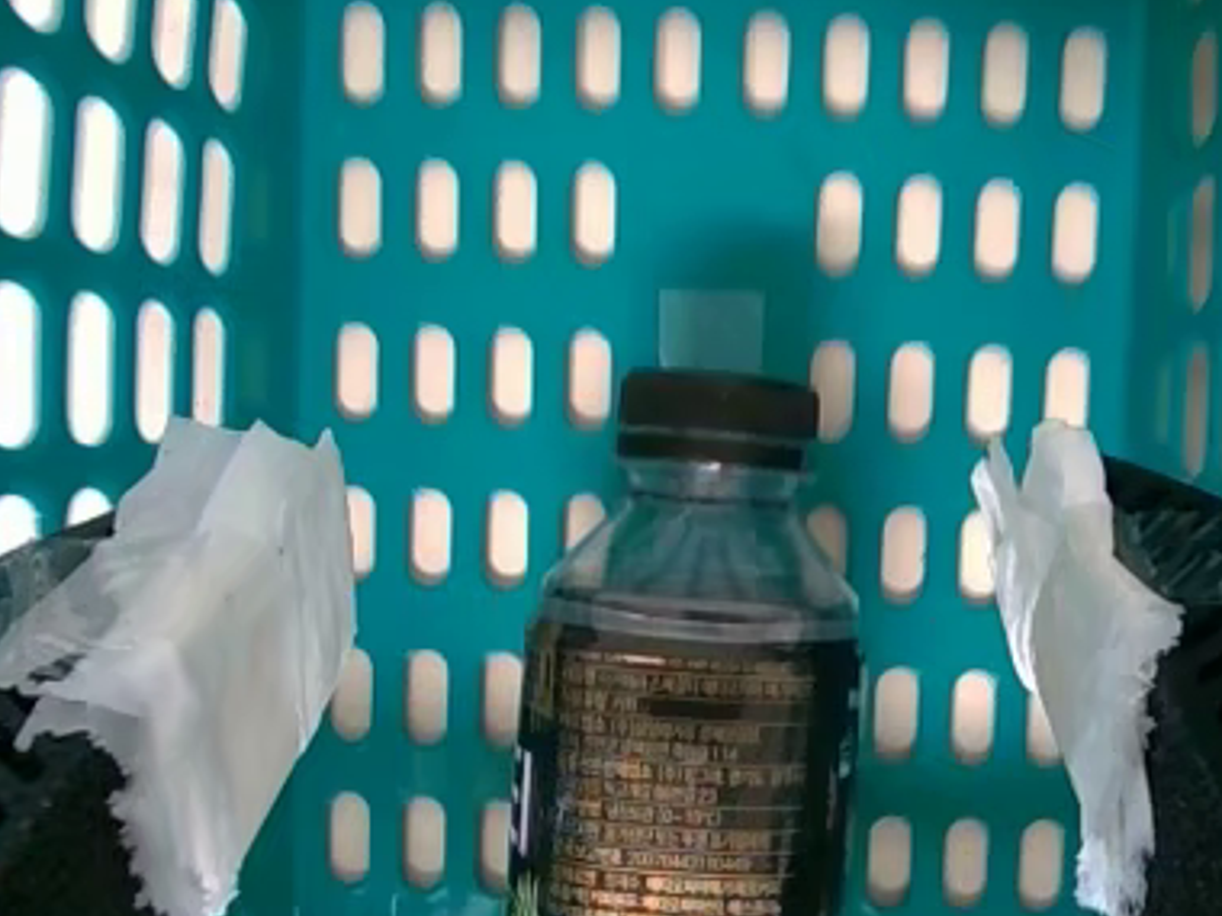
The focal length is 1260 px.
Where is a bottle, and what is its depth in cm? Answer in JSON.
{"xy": [696, 663], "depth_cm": 21.0}
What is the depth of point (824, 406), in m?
0.282
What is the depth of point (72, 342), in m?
0.212
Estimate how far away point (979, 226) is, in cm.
27.8
